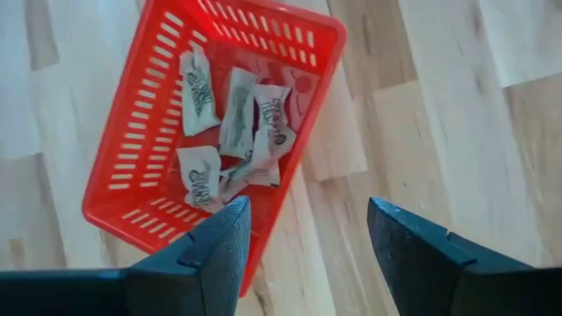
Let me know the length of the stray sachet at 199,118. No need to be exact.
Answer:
0.06 meters
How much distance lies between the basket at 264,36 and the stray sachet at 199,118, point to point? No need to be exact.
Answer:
0.07 meters
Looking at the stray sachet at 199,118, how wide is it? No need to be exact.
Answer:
0.02 meters
